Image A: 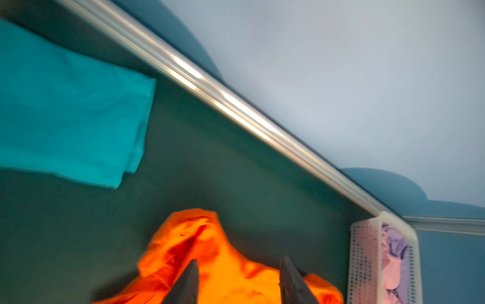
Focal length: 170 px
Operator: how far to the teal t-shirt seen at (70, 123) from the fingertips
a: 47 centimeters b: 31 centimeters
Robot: b: 31 centimeters
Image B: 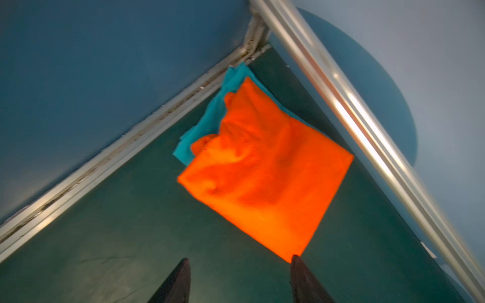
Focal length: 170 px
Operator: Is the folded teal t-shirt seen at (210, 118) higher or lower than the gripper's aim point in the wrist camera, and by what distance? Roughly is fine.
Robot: up by 2 centimeters
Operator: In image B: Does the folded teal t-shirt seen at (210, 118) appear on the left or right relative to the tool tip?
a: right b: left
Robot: b: left
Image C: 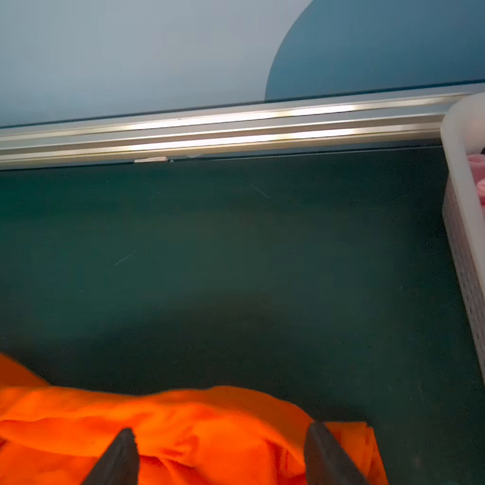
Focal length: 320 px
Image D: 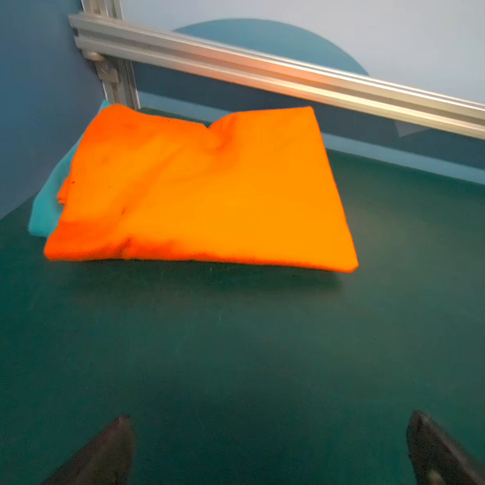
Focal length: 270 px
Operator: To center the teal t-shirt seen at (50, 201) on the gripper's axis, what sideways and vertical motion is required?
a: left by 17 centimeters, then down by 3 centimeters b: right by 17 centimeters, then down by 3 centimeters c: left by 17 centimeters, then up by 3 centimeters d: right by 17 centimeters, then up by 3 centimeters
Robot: c: left by 17 centimeters, then up by 3 centimeters
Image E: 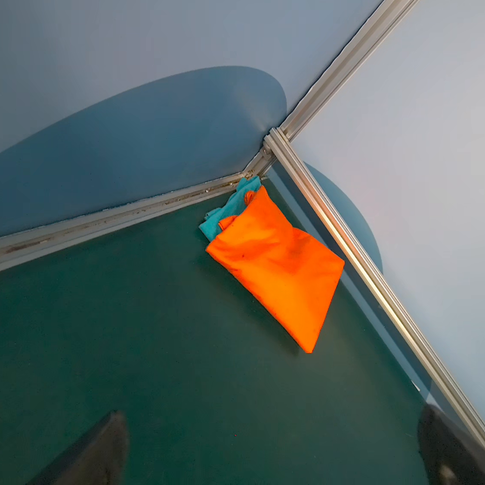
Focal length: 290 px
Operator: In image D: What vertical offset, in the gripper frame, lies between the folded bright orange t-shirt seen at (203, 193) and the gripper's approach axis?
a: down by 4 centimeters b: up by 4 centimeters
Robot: b: up by 4 centimeters
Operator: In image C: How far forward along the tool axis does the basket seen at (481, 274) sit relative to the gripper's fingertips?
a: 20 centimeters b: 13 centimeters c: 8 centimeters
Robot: b: 13 centimeters
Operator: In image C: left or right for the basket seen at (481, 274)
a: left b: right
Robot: b: right
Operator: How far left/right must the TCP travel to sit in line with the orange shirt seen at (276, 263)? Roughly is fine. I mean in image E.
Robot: right by 1 centimeter
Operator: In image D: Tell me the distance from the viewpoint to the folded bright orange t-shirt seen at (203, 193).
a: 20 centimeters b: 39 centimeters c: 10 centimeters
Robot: a: 20 centimeters
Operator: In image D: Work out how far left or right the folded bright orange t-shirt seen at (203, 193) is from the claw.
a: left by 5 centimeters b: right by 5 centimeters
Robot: a: left by 5 centimeters
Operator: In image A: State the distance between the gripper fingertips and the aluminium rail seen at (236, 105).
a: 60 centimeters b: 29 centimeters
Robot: b: 29 centimeters
